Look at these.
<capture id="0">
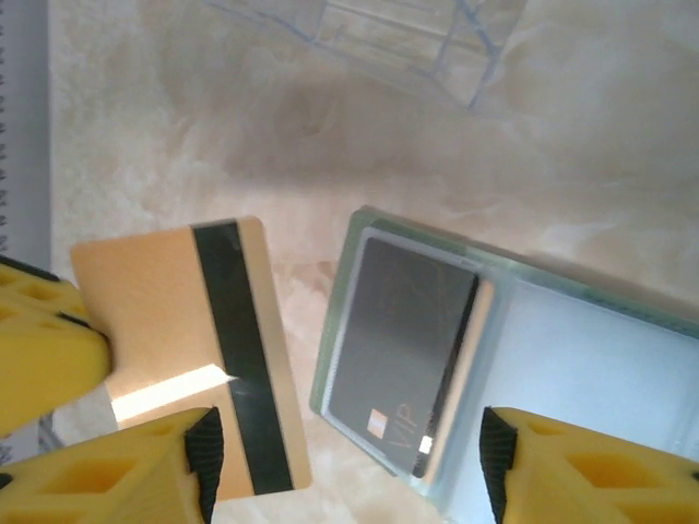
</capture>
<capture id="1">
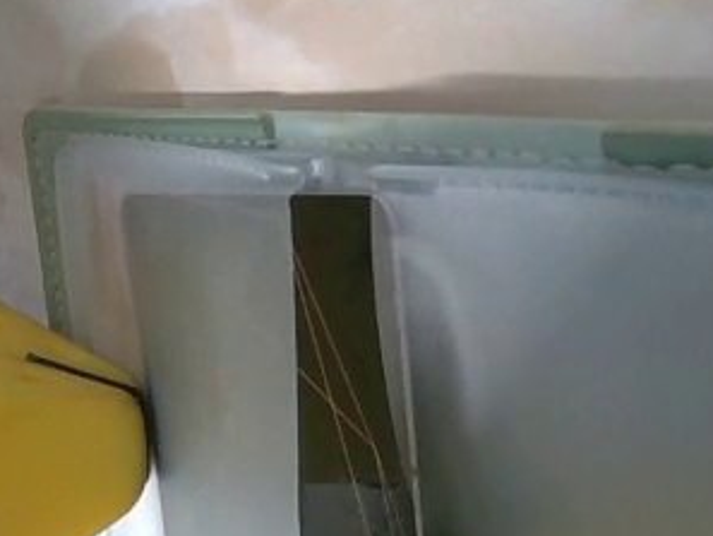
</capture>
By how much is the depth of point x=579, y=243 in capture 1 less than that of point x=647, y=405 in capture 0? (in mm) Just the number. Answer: 43
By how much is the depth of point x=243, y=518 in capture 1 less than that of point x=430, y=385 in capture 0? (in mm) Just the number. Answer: 42
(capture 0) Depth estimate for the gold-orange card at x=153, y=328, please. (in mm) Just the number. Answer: 122
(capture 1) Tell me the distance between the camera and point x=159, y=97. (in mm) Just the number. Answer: 123
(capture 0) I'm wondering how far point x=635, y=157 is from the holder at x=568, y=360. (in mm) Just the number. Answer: 64
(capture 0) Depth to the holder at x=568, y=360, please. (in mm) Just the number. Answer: 134
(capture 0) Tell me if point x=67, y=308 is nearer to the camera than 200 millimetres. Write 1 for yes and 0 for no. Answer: 1
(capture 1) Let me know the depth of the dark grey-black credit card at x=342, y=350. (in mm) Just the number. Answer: 96
